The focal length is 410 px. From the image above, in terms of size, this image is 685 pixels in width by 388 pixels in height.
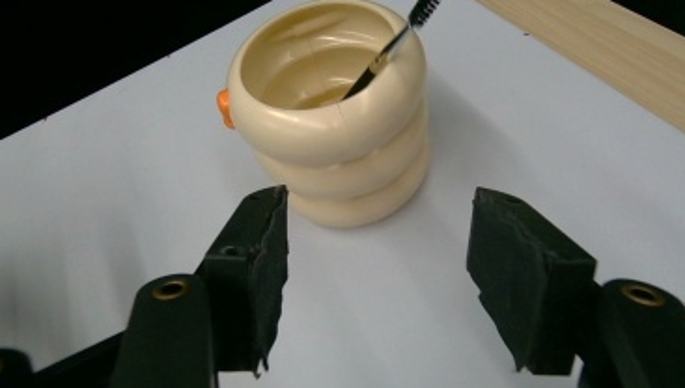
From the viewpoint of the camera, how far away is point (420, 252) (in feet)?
0.784

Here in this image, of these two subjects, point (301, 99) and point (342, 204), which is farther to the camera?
point (301, 99)

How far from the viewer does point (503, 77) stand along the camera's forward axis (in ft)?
0.967

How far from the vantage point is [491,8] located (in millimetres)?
372

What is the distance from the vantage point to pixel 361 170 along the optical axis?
0.669ft

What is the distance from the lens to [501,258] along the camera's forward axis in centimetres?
8.5

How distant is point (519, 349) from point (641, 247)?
0.183 m

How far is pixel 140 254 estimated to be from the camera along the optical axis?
280mm

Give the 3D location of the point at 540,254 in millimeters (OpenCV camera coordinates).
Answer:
(35, 11, 72)

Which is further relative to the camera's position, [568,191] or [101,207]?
[101,207]

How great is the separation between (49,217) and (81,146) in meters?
0.069

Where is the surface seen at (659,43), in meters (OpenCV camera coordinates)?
(0.250, -0.119, 0.317)

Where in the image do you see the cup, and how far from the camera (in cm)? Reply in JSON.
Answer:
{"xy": [336, 110], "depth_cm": 17.8}

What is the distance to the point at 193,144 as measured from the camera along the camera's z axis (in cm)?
32.4

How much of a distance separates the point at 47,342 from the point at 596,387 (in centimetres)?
30.9

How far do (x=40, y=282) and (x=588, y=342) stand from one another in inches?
13.27

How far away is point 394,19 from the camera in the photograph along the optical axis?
202 millimetres

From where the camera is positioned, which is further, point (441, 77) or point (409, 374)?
point (441, 77)
